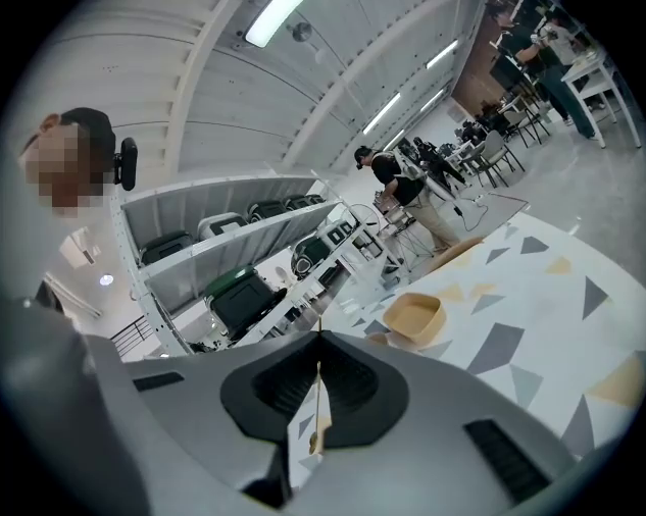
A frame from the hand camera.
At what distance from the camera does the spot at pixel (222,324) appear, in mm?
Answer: 542 mm
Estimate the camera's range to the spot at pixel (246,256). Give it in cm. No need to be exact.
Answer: 108 cm
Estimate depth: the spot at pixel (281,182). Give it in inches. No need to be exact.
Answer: 53 in
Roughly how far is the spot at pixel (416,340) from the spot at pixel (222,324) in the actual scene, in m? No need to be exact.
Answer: 0.67 m
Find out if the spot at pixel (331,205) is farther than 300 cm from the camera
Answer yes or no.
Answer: no
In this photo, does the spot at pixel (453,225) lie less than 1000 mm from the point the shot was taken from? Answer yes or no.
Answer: no
